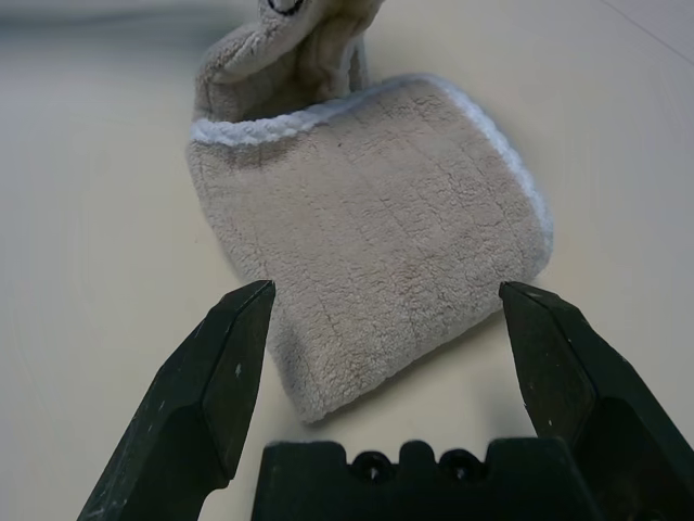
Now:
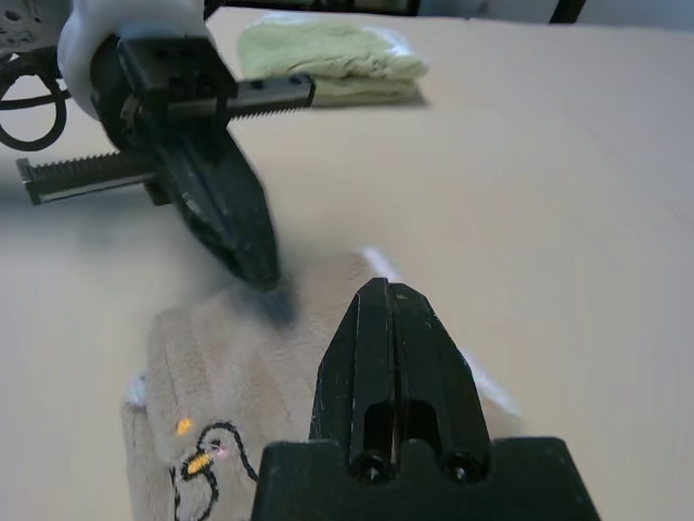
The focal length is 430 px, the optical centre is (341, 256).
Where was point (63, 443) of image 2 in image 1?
[147, 218]
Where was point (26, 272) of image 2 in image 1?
[53, 91]
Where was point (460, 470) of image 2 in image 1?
on the gripper
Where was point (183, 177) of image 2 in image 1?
out of view
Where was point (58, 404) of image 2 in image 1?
[130, 190]
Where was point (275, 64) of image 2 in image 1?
out of view
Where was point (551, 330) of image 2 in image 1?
[557, 120]
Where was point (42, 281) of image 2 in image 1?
[73, 97]
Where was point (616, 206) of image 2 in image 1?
[597, 26]
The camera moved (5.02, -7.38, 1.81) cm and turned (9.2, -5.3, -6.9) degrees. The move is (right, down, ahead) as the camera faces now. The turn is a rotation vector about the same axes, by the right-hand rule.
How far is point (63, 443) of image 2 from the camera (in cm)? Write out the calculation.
Match in image 1: (147, 218)
Lens distortion: small
Corrected for the turn = (147, 218) rotated by (-9.2, 5.3, 6.9) degrees = (196, 267)
Shift in y = 267 - 443 = -176 px
Pixels from centre = 267 - 256 = 11 px
Depth = (focal length × move down - pixels from centre × move ahead) / shift = (430 × (-7.38) - 11 × 1.81) / (-176) = (-3173.4 - 19.91) / (-176) = -3193.31 / (-176) = 18.1 cm
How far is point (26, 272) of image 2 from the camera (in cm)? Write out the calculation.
Match in image 1: (53, 91)
Lens distortion: small
Corrected for the turn = (53, 91) rotated by (-9.2, 5.3, 6.9) degrees = (135, 145)
Shift in y = 145 - 272 = -127 px
Pixels from centre = 145 - 256 = -111 px
Depth = (focal length × move down - pixels from centre × move ahead) / shift = (430 × (-7.38) - (-111) × 1.81) / (-127) = (-3173.4 - (-200.91)) / (-127) = -2972.49 / (-127) = 23.4 cm
